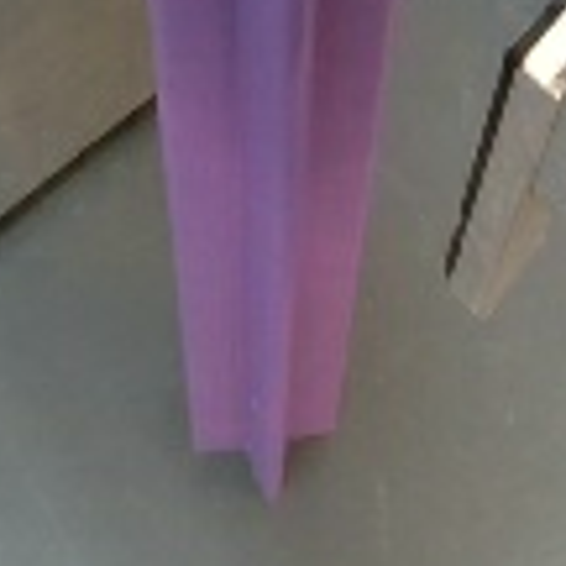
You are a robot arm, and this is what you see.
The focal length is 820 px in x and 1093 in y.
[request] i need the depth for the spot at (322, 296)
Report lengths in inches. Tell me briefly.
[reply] Estimated at 7.7 in.
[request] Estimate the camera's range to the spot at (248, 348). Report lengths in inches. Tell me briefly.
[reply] Estimated at 8.0 in.
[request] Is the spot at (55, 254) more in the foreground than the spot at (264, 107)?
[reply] nope
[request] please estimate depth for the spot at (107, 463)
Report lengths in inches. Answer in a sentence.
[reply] The depth is 9.6 in.
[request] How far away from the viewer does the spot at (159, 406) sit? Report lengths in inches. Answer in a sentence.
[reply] It's roughly 9.9 in from the lens.
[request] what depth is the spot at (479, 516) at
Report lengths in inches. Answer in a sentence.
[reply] It's roughly 9.5 in from the lens.
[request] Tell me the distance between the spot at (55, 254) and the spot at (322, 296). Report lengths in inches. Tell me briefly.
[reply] Roughly 4.6 in.
